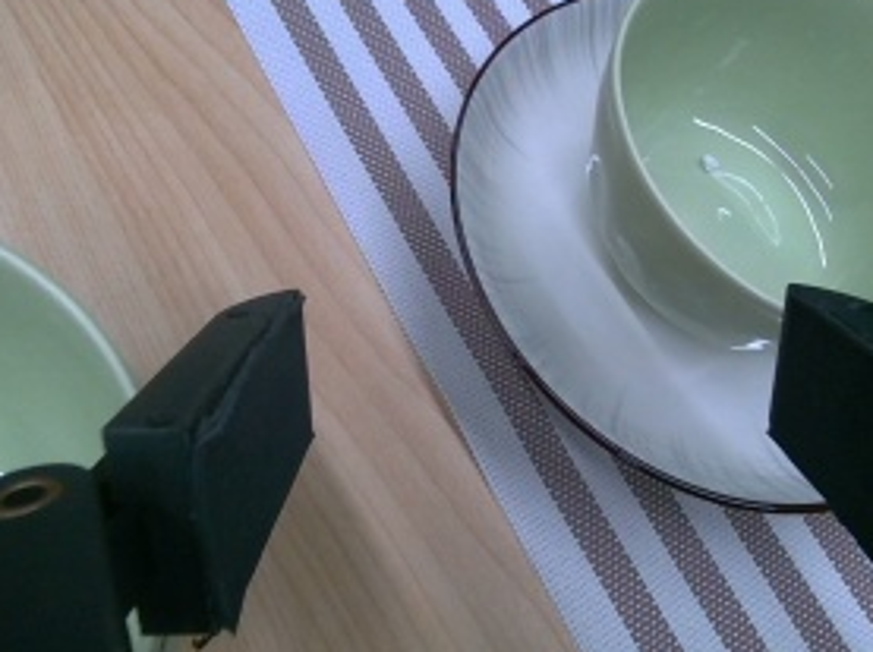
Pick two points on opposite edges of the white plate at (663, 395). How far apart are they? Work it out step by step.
Physical size ~ 15.0 cm
Edge pixels: (513, 34), (696, 493)
Apparent size = sqrt((696 - 513)**2 + (493 - 34)**2) = 494 px
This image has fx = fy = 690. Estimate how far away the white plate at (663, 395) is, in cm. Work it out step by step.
Distance = focal length * physical size / apparent size = 690 * 15.0 / 494 = 21.0 cm
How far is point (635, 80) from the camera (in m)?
0.217
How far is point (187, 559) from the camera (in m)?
0.066
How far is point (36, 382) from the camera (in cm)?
12.8
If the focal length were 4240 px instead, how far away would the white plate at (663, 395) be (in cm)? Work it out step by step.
Distance = focal length * physical size / apparent size = 4240 * 15.0 / 494 = 128.7 cm
